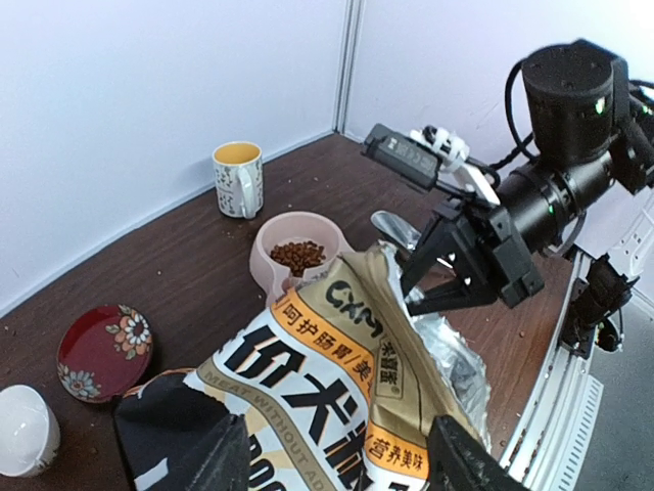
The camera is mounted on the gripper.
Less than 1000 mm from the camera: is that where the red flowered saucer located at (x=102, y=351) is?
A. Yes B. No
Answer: A.
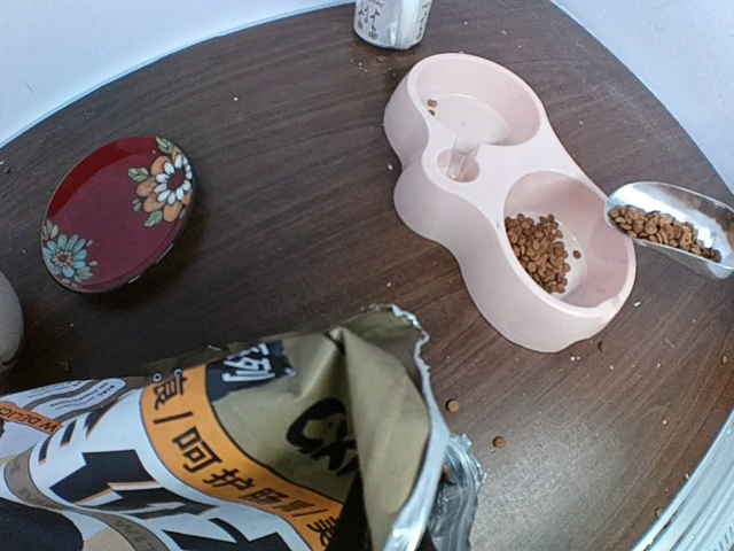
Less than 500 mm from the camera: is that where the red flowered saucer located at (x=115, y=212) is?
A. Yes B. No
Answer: A.
